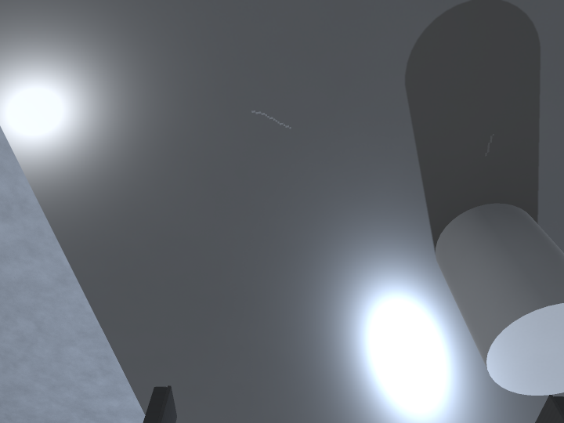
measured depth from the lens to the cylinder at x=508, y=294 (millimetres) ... 149
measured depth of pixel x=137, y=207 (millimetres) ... 195
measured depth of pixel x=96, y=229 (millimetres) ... 202
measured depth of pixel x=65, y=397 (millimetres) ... 1359
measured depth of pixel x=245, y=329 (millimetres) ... 233
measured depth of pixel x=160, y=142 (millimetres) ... 179
